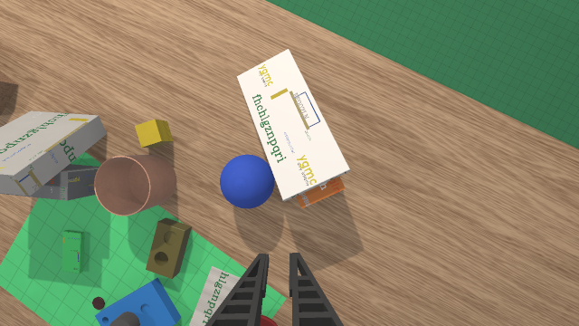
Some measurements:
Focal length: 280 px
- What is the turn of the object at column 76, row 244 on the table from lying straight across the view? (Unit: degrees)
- 85°
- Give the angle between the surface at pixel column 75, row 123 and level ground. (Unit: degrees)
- 56°
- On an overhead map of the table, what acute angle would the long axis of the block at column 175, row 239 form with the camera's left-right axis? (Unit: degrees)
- 73°
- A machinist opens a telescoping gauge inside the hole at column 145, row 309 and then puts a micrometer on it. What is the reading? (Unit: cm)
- 1.6 centimetres
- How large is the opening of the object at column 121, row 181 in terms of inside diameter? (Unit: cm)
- 7.6 centimetres
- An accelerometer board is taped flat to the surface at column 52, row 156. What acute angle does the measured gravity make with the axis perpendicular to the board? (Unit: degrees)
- 90°
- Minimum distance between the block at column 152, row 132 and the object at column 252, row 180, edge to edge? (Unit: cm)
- 9.9 centimetres
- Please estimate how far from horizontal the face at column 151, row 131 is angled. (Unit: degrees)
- 0°
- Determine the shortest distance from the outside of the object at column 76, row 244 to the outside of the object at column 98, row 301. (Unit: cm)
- 4.6 centimetres
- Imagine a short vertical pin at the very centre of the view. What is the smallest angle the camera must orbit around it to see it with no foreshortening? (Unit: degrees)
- 83°
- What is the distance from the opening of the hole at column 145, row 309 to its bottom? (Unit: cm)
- 0.3 centimetres
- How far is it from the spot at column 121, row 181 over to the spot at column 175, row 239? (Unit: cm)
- 11.8 centimetres
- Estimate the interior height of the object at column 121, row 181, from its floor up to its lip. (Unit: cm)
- 6.3 centimetres
